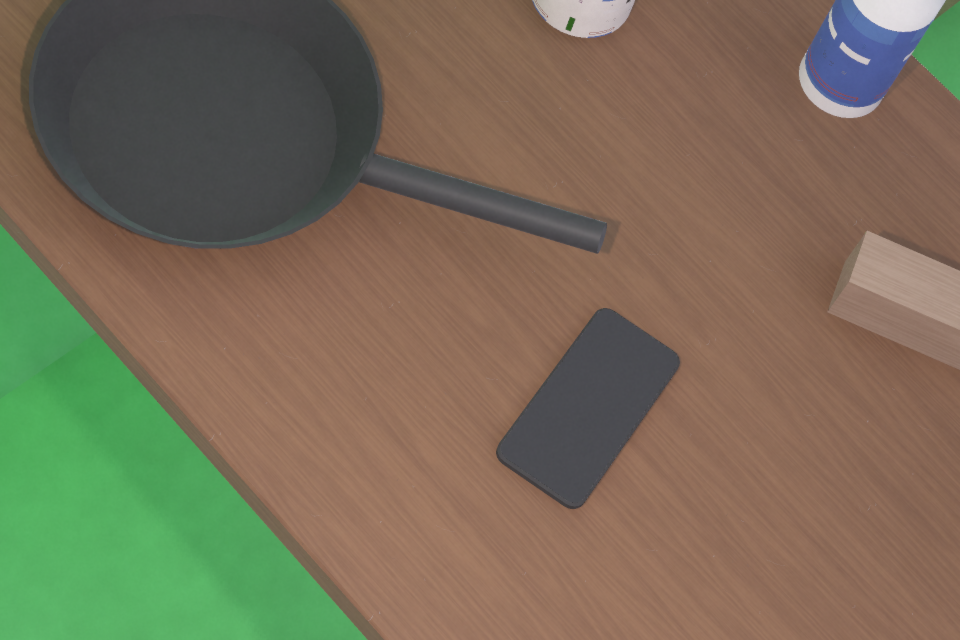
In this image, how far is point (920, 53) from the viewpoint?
282.1 cm

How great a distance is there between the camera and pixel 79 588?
2.30 m

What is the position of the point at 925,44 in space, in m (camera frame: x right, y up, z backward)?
(0.584, 0.361, -2.829)

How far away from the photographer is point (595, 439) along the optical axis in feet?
4.74

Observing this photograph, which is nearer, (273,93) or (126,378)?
(273,93)

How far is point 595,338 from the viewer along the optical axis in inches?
58.28

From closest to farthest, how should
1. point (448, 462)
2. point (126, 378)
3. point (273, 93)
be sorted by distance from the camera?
1. point (448, 462)
2. point (273, 93)
3. point (126, 378)

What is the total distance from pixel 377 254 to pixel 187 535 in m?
0.93

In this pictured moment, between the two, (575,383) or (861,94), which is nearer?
(575,383)

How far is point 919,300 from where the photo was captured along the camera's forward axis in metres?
1.50

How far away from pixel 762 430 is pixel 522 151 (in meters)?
0.26

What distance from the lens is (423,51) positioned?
1.57 meters

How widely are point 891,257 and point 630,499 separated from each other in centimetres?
25.7

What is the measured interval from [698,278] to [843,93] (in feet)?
0.61

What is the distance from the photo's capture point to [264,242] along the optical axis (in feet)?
4.68

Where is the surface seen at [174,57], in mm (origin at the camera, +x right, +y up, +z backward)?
(-216, 186, -1525)

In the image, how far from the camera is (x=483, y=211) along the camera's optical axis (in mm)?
1455
